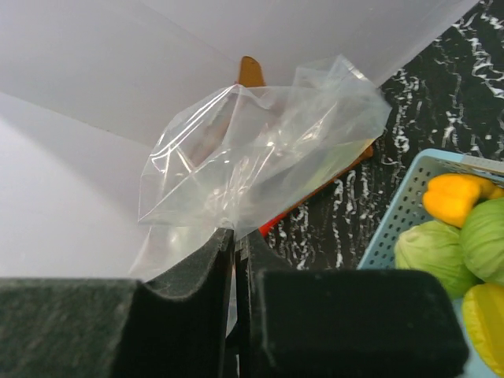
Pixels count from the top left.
Question: The food near x=482, y=234, left of the hand or right of it?
A. right
B. left
Answer: A

Question: find the forward offset of the food near x=482, y=234 from the fingertips along the approach axis
A. 15.2 cm
B. 7.4 cm
Answer: B

